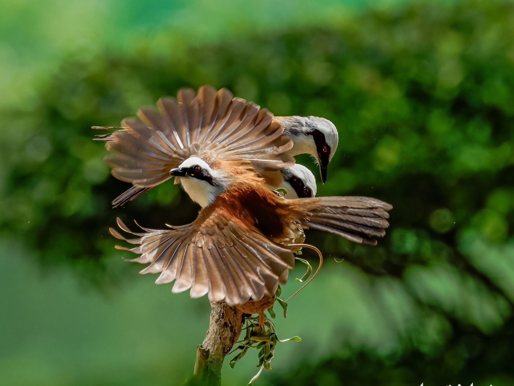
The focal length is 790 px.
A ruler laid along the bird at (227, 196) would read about 11 inches.
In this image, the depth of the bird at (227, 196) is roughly 31 inches.
